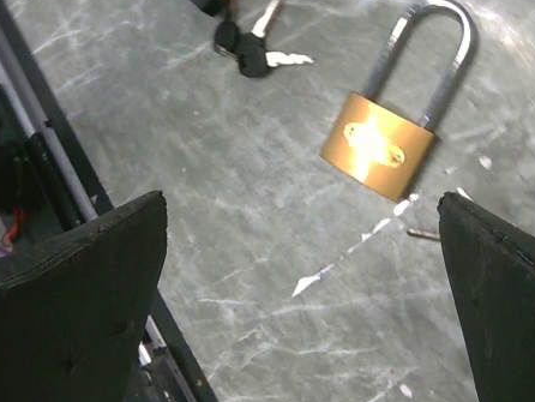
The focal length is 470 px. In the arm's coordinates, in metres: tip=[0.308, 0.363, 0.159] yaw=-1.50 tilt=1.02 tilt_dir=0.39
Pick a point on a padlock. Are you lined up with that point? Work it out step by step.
Padlock: pixel (376, 145)
Where the gripper would land, going straight down: (425, 189)
Error right in the image ~ -0.024 m
Error up in the image ~ 0.025 m
Image right, in the arm's axes = (cos(yaw), sin(yaw)) = (cos(-1.50), sin(-1.50)) = (0.071, -0.997)
Image up, in the arm's axes = (-sin(yaw), cos(yaw)) = (0.997, 0.071)
Move = error right * image right + error up * image up = -0.024 * (0.071, -0.997) + 0.025 * (0.997, 0.071) = (0.023, 0.026) m
Target = tip + move = (0.308, 0.363) + (0.023, 0.026) = (0.331, 0.389) m
Distance to move = sqrt(0.023**2 + 0.026**2) = 0.035 m
Lined up (within 0.02 m)? 0.035 >= 0.02, so no
